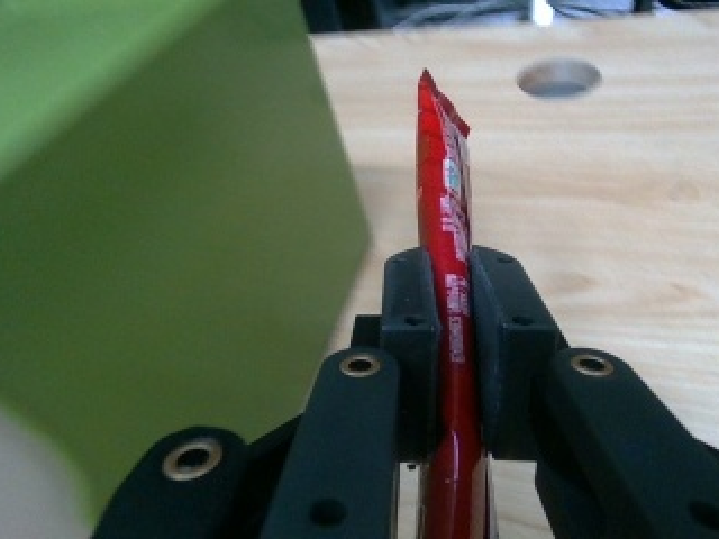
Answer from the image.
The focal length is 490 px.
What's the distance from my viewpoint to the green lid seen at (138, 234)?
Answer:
10.9 centimeters.
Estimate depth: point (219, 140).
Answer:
13.1 centimeters.
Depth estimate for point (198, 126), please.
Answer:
12.4 centimeters.
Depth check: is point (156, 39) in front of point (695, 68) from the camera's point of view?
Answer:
Yes.
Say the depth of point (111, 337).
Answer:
10.5 centimeters.
